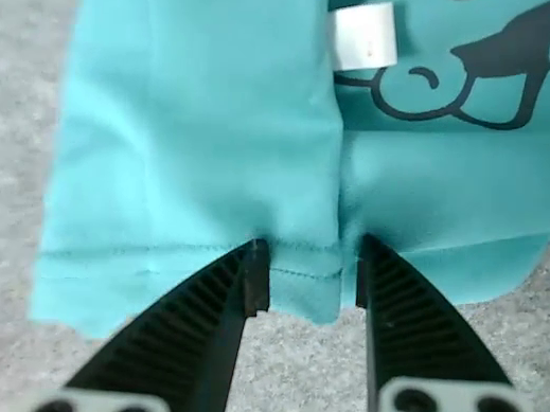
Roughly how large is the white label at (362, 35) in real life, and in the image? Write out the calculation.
Actual size ≈ 1.5 cm
Opposite edges: (359, 5), (366, 68)
Size in the image = √((366 - 359)² + (68 - 5)²) = 63 px
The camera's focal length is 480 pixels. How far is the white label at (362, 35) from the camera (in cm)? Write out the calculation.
Distance from the camera = focal length · actual size / size in the image = 480 · 1.5 / 63 = 11.4 cm
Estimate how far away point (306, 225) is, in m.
0.133
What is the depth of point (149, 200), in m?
0.136
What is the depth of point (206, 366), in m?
0.087
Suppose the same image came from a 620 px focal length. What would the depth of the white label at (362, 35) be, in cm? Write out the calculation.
Distance from the camera = focal length · actual size / size in the image = 620 · 1.5 / 63 = 14.8 cm
